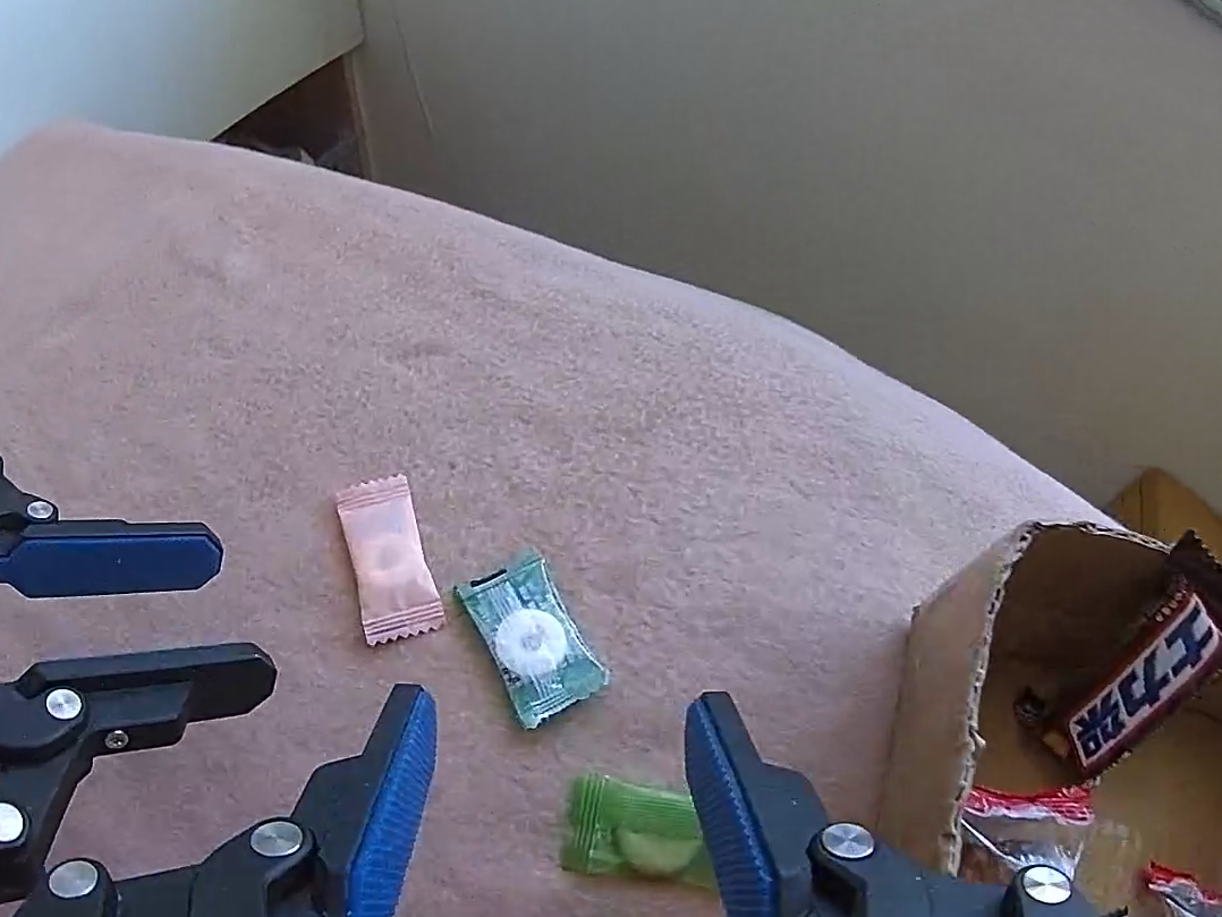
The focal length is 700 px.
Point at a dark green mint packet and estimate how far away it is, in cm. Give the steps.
Location: (533, 638)
Edges: (492, 658), (571, 618)
Size in the image = √((571 − 492)² + (658 − 618)²) = 89 px
Real size ≈ 2.3 cm
Distance from the camera = focal length × real size / size in the image = 700 × 2.3 / 89 = 18.1 cm
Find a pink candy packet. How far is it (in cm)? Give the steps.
Location: (389, 561)
Edges: (352, 569), (423, 551)
Size in the image = √((423 − 352)² + (569 − 551)²) = 73 px
Real size ≈ 2.1 cm
Distance from the camera = focal length × real size / size in the image = 700 × 2.1 / 73 = 20.1 cm
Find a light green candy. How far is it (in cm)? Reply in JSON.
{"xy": [634, 825], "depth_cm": 15.6}
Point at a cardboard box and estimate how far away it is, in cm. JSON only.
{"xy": [957, 674], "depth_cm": 12.7}
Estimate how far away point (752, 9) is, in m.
0.422
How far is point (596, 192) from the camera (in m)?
0.656
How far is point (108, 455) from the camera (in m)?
0.209
